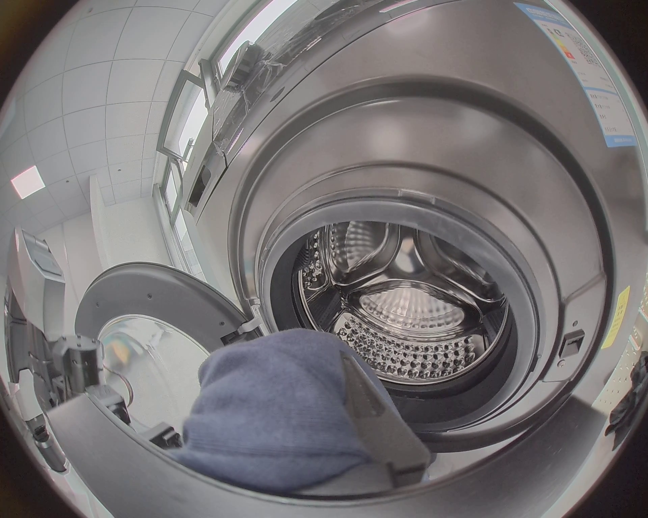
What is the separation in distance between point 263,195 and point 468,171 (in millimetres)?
174

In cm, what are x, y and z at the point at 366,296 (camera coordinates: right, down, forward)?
(12.4, 11.6, 51.0)

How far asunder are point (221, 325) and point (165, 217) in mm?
3959

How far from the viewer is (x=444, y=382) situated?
0.641 feet

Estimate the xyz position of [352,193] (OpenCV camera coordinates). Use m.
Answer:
(0.020, -0.045, 0.118)

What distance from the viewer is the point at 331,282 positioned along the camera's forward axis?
0.552 m

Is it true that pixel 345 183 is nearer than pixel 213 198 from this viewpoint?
Yes

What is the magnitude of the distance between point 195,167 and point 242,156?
135mm

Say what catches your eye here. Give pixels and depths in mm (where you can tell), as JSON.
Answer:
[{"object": "cloth", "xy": [277, 412]}, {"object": "drum", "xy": [405, 317], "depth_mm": 441}]

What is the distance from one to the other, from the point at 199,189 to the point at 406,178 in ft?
0.987

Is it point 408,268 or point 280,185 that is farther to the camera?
point 408,268

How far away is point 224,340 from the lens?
0.781 ft

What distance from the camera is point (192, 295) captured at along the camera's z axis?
22.5 centimetres

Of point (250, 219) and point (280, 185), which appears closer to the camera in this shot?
point (280, 185)

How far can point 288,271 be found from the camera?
23.8cm

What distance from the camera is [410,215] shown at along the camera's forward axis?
0.325ft

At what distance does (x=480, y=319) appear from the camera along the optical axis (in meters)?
0.324

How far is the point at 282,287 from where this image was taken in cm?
24.5
